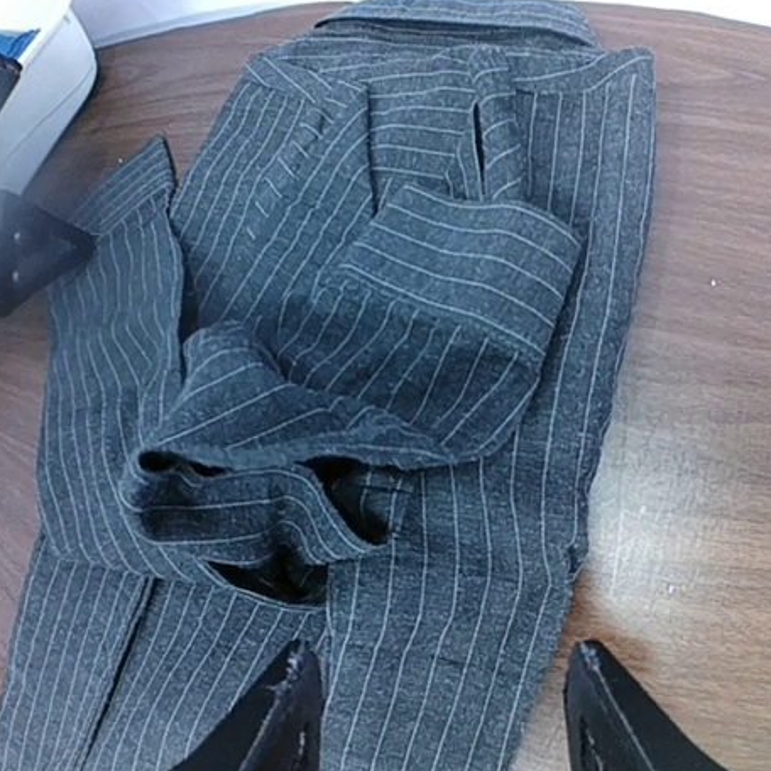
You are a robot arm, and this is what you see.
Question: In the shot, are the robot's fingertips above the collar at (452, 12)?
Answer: No.

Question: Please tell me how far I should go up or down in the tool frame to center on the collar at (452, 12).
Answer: Up: 155 mm.

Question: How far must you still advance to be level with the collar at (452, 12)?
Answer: 264 mm.

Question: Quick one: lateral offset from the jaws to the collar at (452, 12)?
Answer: Right: 7 mm.

